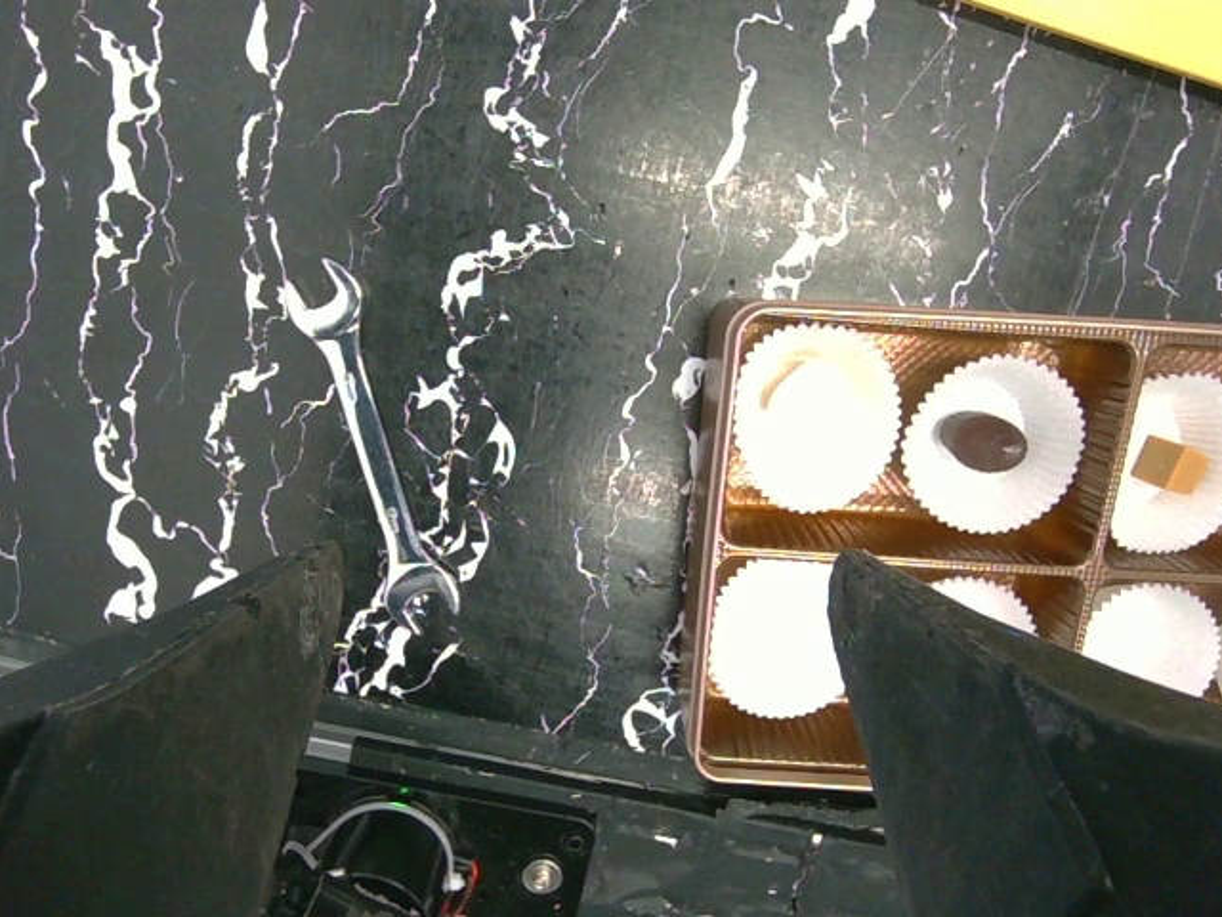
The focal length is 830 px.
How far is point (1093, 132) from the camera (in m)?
0.341
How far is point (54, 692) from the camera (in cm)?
8.0
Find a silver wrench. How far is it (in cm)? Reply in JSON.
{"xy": [377, 469], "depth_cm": 37.6}
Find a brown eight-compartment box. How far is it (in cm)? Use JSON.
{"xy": [917, 339], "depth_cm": 33.3}
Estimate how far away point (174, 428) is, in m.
0.372
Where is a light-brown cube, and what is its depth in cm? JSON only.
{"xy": [1169, 465], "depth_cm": 35.0}
